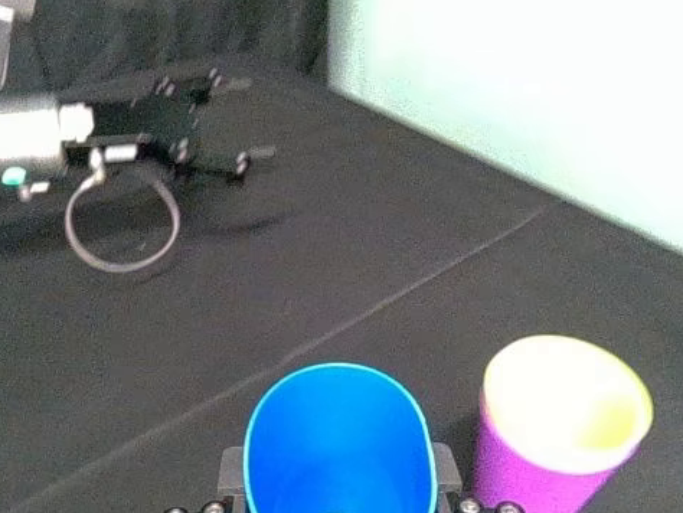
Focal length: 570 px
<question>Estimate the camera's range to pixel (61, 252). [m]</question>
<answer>0.466</answer>
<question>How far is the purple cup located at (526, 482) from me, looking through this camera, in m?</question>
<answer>0.239</answer>
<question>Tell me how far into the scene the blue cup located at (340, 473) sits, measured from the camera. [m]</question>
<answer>0.199</answer>
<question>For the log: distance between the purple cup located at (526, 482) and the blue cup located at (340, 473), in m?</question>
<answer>0.090</answer>
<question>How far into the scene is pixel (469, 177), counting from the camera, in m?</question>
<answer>0.587</answer>
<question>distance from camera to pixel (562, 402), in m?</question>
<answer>0.247</answer>
